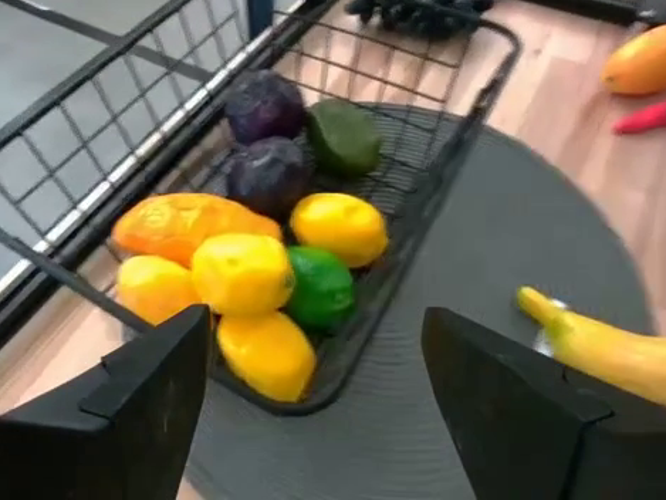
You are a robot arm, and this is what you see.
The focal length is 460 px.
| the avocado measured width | 6.0 cm |
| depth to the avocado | 37.3 cm |
